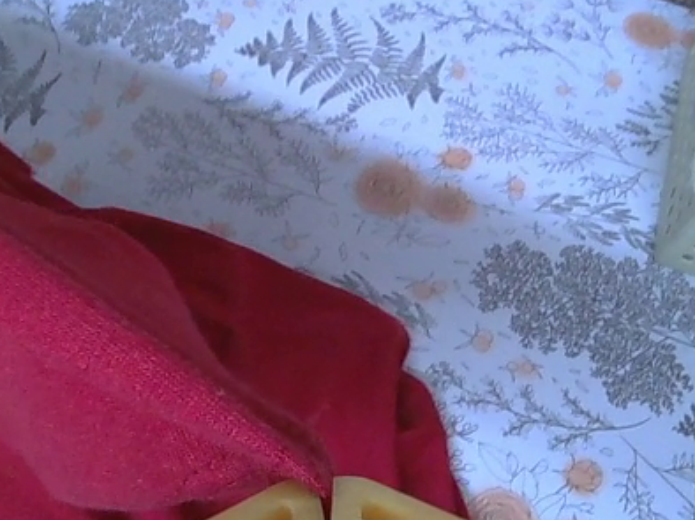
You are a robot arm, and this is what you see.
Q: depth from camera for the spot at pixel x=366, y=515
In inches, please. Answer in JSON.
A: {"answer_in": 3.2}
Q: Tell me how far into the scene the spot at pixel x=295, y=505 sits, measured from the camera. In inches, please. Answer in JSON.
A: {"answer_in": 3.2}
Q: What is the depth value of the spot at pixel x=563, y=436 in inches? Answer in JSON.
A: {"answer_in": 15.7}
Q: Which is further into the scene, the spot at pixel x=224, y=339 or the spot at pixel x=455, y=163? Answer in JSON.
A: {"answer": "spot at pixel x=455, y=163"}
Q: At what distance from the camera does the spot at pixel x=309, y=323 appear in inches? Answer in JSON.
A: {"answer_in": 15.7}
